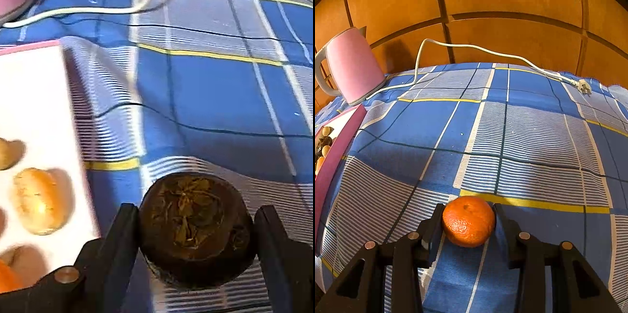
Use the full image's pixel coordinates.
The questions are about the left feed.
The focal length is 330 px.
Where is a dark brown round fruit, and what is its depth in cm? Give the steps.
Location: (195, 229)
Endpoints: (142, 234), (253, 226)
Apparent span = sqrt((253 - 142)**2 + (234 - 226)**2) = 111 px
True span ~ 3.9 cm
Depth = focal length * true span / apparent span = 330 * 3.9 / 111 = 11.6 cm
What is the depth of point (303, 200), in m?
0.24
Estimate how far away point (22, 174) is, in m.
0.19
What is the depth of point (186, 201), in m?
0.11
